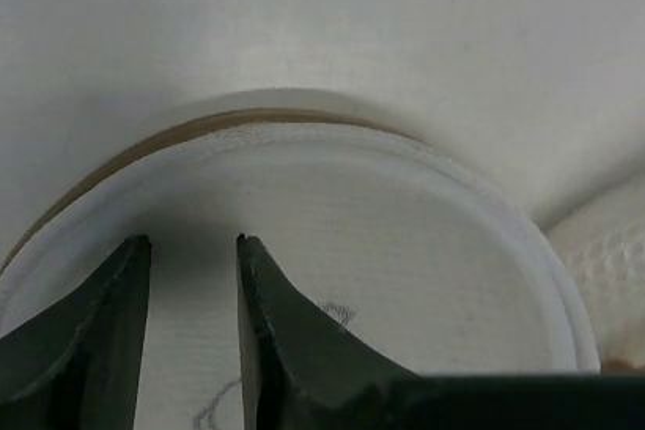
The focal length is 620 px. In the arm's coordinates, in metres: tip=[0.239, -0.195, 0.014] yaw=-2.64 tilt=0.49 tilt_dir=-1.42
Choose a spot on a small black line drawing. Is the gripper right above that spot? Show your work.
Small black line drawing: pixel (217, 418)
Going straight down, the gripper lands at: (199, 242)
Error right in the image ~ 0.005 m
Error up in the image ~ -0.060 m
Image right, in the arm's axes = (cos(yaw), sin(yaw)) = (cos(-2.64), sin(-2.64)) = (-0.877, -0.481)
Image up, in the arm's axes = (-sin(yaw), cos(yaw)) = (0.481, -0.877)
Move = error right * image right + error up * image up = 0.005 * (-0.877, -0.481) + (-0.060) * (0.481, -0.877) = (-0.033, 0.050) m
Target = tip + move = (0.239, -0.195) + (-0.033, 0.050) = (0.206, -0.145) m
Distance to move = sqrt((-0.033)**2 + 0.050**2) = 0.060 m
Lined up (within 0.02 m)? 0.060 >= 0.02, so no
